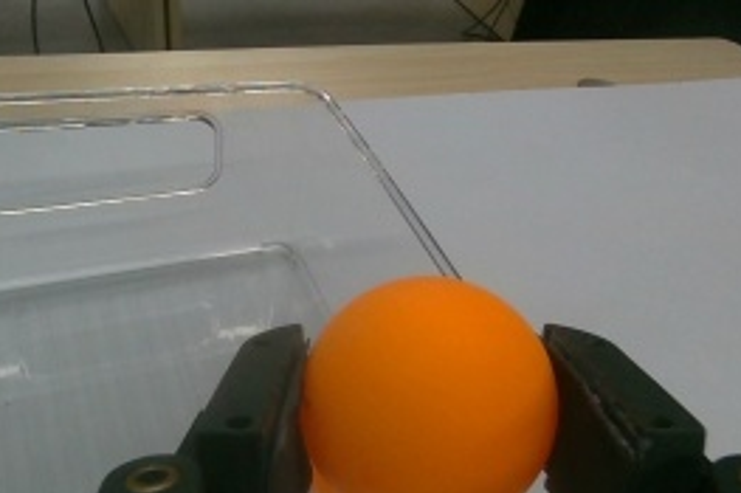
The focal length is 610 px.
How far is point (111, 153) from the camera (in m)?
0.287
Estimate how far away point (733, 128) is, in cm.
44.2
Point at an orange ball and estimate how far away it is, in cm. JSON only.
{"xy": [426, 395], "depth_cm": 7.3}
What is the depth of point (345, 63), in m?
0.429
